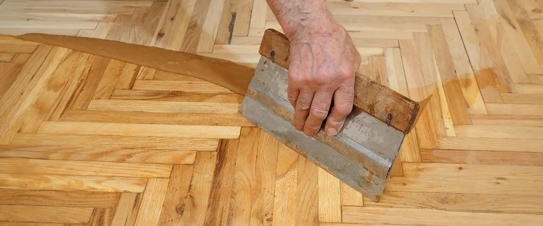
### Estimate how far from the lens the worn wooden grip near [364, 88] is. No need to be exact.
It's 66 cm away.

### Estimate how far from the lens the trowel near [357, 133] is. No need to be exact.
It's 70 cm away.

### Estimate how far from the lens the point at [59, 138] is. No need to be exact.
It's 81 cm away.

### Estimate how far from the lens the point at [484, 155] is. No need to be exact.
It's 77 cm away.

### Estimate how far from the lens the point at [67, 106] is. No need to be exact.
It's 87 cm away.

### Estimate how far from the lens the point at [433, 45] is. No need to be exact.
It's 95 cm away.

